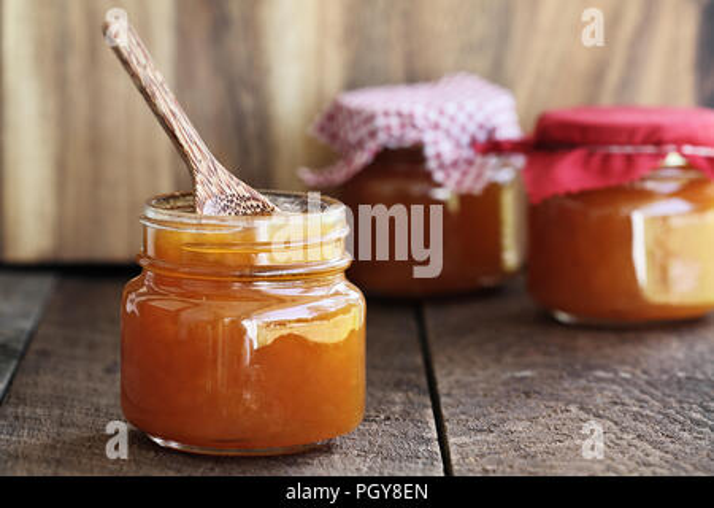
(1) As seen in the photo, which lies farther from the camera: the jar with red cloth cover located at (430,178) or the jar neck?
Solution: The jar with red cloth cover.
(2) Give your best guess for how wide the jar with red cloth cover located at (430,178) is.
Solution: 7.8 cm.
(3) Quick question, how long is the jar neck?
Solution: 6.2 cm.
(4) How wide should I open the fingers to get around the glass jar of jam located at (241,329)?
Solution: 7.3 cm.
